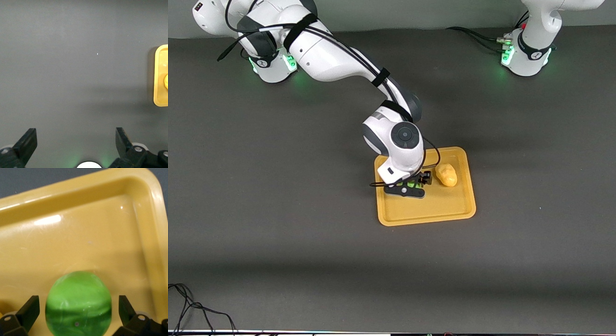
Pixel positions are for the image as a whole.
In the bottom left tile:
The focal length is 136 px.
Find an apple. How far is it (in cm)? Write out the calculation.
Pixel: (78, 302)
Edge pixels: (45, 303), (111, 303)
Apparent span = 111 - 45 = 66 px
Physical span ≈ 6.7 cm
Depth = focal length × physical span / apparent span = 136 × 6.7 / 66 = 13.8 cm
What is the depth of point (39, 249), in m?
0.187
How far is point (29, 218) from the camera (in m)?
0.181
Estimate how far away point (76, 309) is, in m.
0.127
